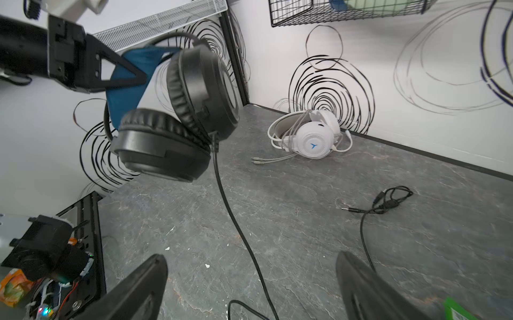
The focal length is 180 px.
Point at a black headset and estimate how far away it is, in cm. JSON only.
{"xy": [159, 146], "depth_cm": 17.6}
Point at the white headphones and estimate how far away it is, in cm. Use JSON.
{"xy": [312, 137], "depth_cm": 46.1}
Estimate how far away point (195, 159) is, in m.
0.196
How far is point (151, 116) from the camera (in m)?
0.177
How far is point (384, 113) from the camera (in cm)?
49.3
